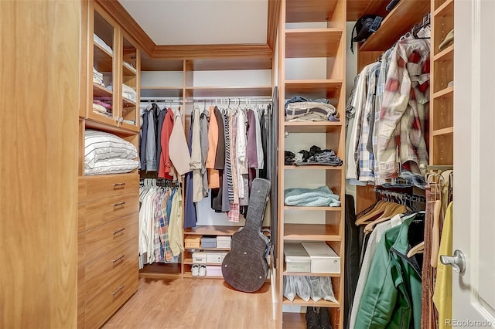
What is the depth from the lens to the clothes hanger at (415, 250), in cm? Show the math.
Edge pixels: (406, 256), (424, 245)
Actual size across the view ≈ 8.4 cm
Apparent size = √((424 - 406)² + (256 - 245)²) = 21 px
Focal length ≈ 240 px
Depth = focal length × actual size / apparent size = 240 × 8.4 / 21 = 96.0 cm
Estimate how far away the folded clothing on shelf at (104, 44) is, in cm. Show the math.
Edge pixels: (93, 36), (112, 54)
Actual size across the view ≈ 19.7 cm
Apparent size = √((112 - 93)² + (54 - 36)²) = 26 px
Depth = focal length × actual size / apparent size = 240 × 19.7 / 26 = 181.8 cm
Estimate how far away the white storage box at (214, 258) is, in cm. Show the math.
Edge pixels: (206, 257), (223, 257)
Actual size across the view ≈ 17.7 cm
Apparent size = 223 - 206 = 17 px
Depth = focal length × actual size / apparent size = 240 × 17.7 / 17 = 249.9 cm
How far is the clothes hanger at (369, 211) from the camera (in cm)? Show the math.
Edge pixels: (355, 223), (387, 202)
Actual size across the view ≈ 23.2 cm
Apparent size = √((387 - 355)² + (223 - 202)²) = 38 px
Depth = focal length × actual size / apparent size = 240 × 23.2 / 38 = 146.5 cm
